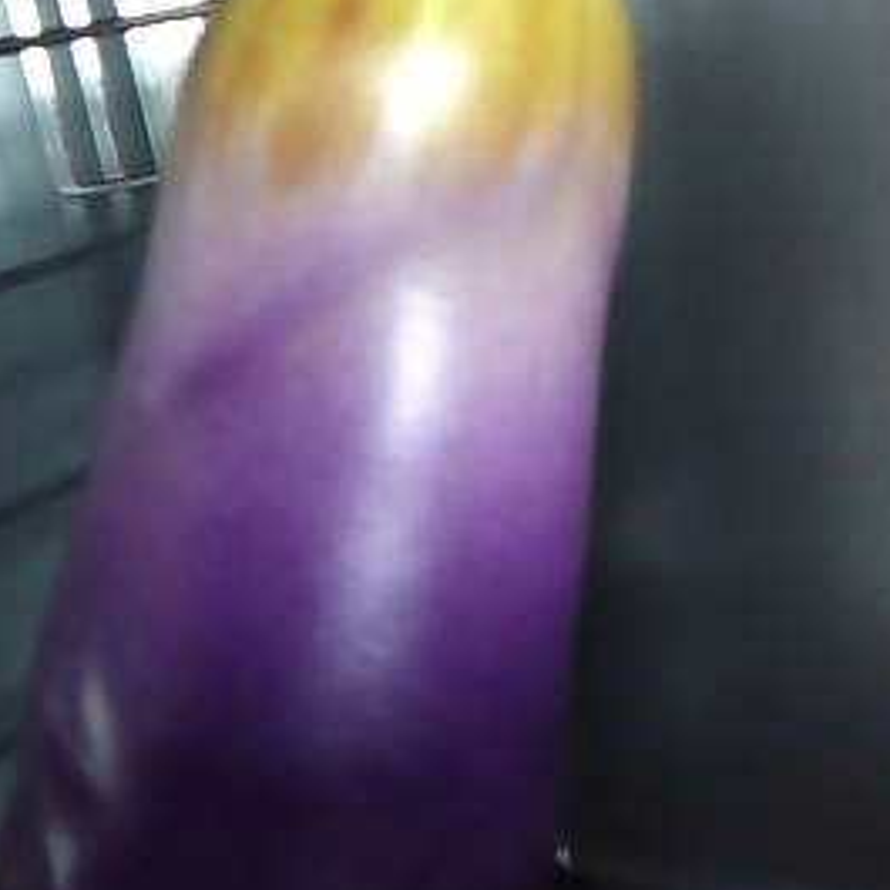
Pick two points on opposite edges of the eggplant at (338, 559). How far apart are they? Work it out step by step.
True size ~ 3.5 cm
Opposite edges: (74, 541), (580, 576)
Size in the image = sqrt((580 - 74)**2 + (576 - 541)**2) = 507 px
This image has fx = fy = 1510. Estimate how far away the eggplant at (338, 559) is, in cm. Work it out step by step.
Distance = focal length * true size / size in the image = 1510 * 3.5 / 507 = 10.4 cm
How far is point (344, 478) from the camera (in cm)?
9.9
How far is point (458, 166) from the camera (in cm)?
9.9
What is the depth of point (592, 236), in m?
0.10
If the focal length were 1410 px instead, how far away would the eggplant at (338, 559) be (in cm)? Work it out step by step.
Distance = focal length * true size / size in the image = 1410 * 3.5 / 507 = 9.7 cm
